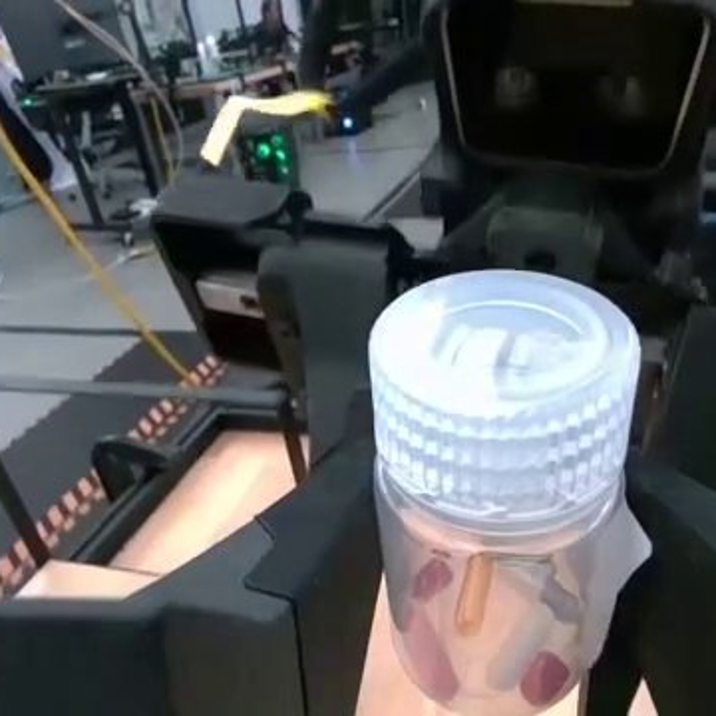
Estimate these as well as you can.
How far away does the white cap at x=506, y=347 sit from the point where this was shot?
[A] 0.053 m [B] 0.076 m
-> [B]
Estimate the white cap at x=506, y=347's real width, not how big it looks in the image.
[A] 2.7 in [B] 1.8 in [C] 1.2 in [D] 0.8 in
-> [C]
